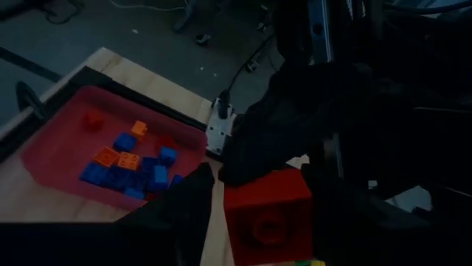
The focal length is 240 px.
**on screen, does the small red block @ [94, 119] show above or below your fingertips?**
above

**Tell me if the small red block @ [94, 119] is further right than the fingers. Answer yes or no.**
no

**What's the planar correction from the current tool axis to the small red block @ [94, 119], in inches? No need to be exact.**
left 11 in, then down 3 in

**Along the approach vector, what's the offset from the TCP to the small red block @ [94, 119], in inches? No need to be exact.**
13 in

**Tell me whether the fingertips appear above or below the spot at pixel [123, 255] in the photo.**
above

